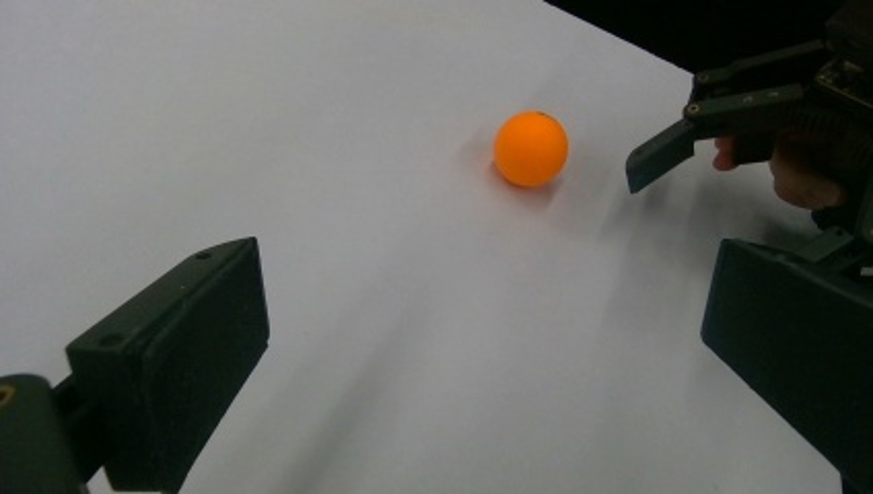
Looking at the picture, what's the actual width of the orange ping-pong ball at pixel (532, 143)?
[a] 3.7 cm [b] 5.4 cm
a
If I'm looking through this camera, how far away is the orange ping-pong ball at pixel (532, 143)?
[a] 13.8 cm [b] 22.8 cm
b
